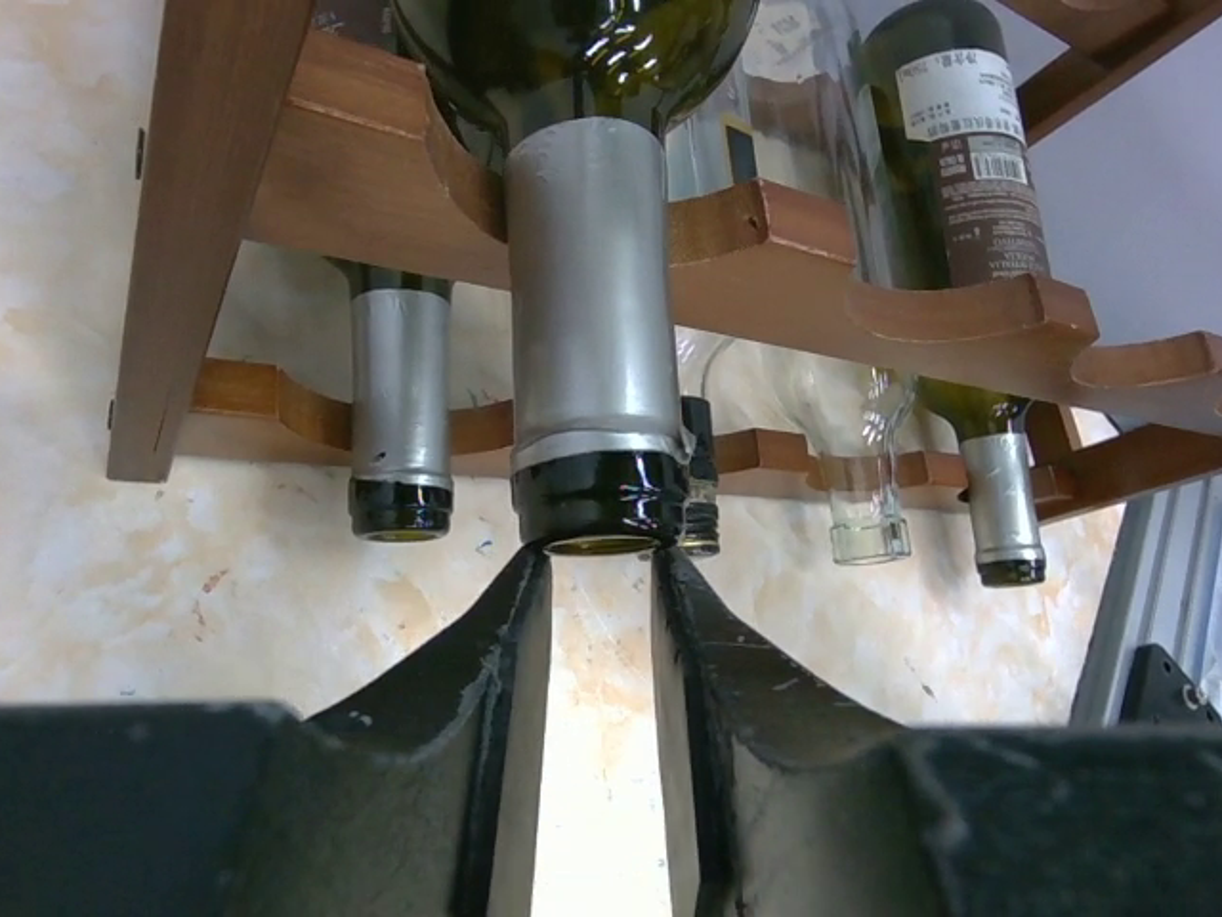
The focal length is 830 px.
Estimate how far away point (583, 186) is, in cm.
13.5
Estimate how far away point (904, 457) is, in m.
0.353
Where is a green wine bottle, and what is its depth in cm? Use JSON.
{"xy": [398, 300], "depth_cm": 23.3}
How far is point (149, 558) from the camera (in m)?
0.224
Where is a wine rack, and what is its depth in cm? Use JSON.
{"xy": [308, 157], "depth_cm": 12.4}
